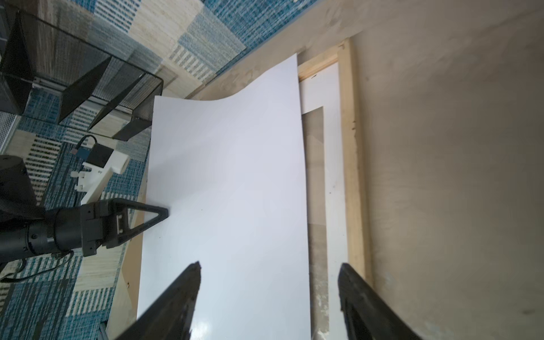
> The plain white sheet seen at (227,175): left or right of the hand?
Left.
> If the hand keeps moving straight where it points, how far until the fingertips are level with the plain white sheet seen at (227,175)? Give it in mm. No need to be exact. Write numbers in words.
Two hundred twenty-two millimetres.
